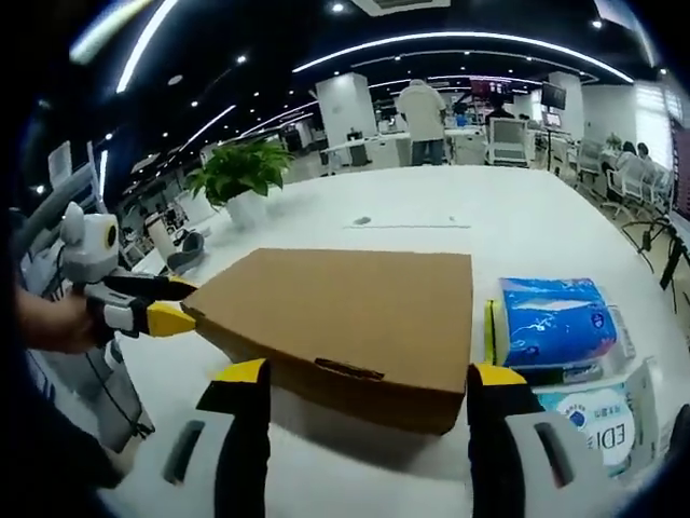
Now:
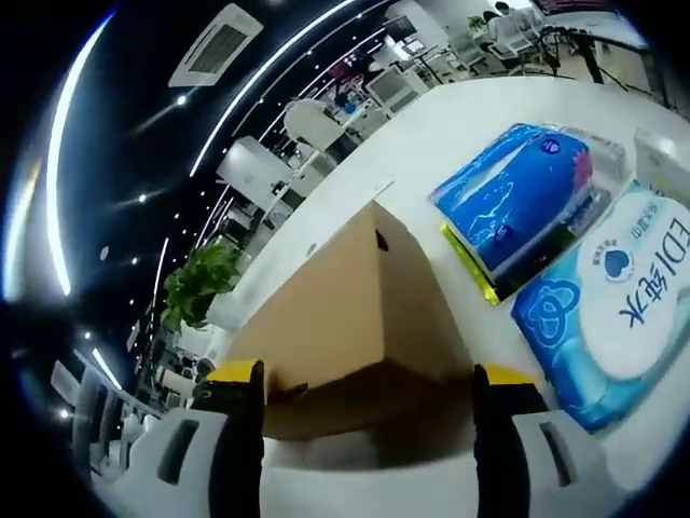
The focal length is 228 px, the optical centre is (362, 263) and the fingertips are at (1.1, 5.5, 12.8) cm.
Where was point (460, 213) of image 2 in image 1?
[516, 314]
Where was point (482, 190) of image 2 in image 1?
[539, 312]
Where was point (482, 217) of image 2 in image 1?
[526, 328]
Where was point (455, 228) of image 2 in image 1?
[505, 319]
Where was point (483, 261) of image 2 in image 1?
[507, 356]
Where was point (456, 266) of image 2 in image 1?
[481, 336]
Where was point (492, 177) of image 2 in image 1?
[551, 309]
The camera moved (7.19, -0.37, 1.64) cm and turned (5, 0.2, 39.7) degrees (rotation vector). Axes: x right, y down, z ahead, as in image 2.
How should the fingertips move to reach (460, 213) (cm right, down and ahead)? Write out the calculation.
Same point in image 1: (516, 314)
Lens distortion: too large to triangulate
Depth by eye ≈ 15.4 cm
Right of the camera ≈ 7.2 cm
Down from the camera ≈ -3.7 cm
Offset = (right, down, depth) - fingertips = (7.2, -3.7, 15.4) - (1.1, 5.5, 12.8) = (6.1, -9.2, 2.6) cm
Between the fingers? no
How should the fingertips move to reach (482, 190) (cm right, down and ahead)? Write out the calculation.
Same point in image 1: (539, 312)
Lens distortion: too large to triangulate
Depth by eye ≈ 14.6 cm
Right of the camera ≈ 8.9 cm
Down from the camera ≈ -5.4 cm
Offset = (right, down, depth) - fingertips = (8.9, -5.4, 14.6) - (1.1, 5.5, 12.8) = (7.8, -10.9, 1.8) cm
Between the fingers? no
